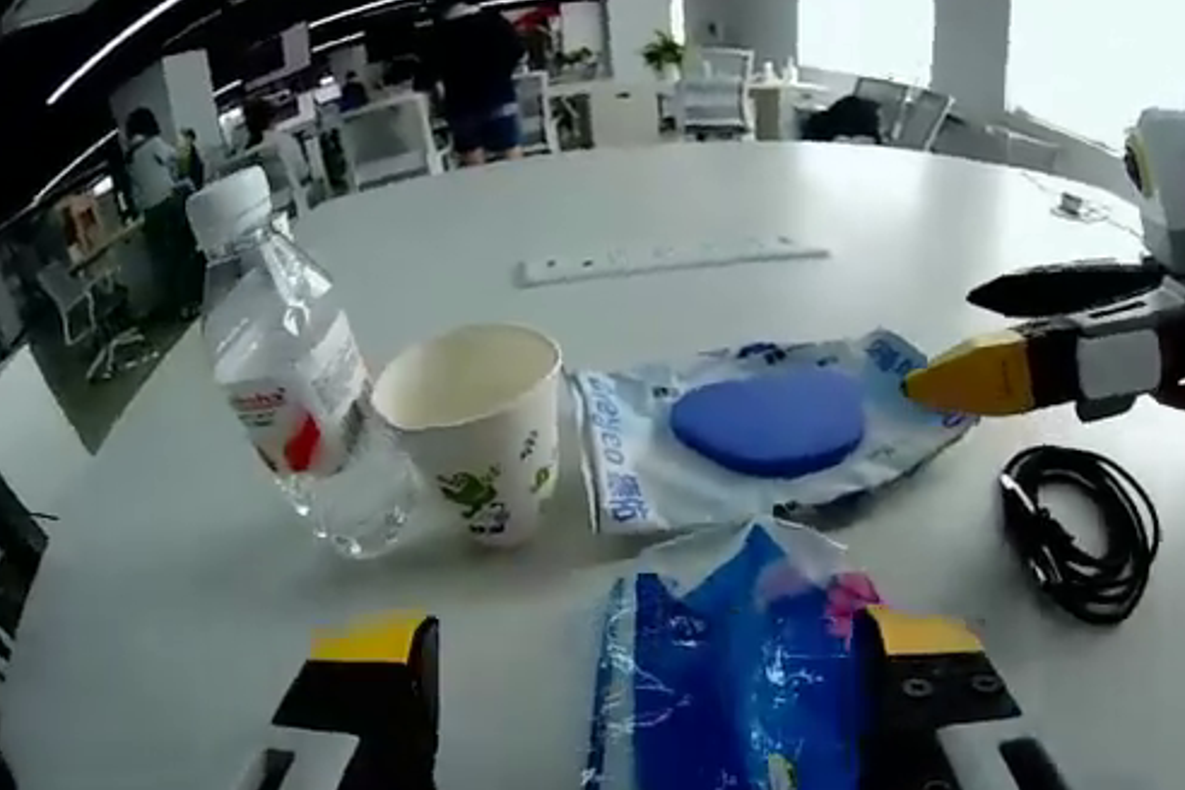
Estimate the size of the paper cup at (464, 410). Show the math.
Real size ~ 8.4 cm
Edge pixels: (462, 523), (467, 325)
Size in the image = sqrt((467 - 462)**2 + (523 - 325)**2) = 198 px
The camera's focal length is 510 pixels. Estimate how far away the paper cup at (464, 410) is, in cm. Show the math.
Depth = focal length * real size / size in the image = 510 * 8.4 / 198 = 21.6 cm
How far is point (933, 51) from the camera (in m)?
2.054
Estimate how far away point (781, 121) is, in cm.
271.5
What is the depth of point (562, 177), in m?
0.739
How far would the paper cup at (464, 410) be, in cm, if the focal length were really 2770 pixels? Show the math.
Depth = focal length * real size / size in the image = 2770 * 8.4 / 198 = 117.5 cm
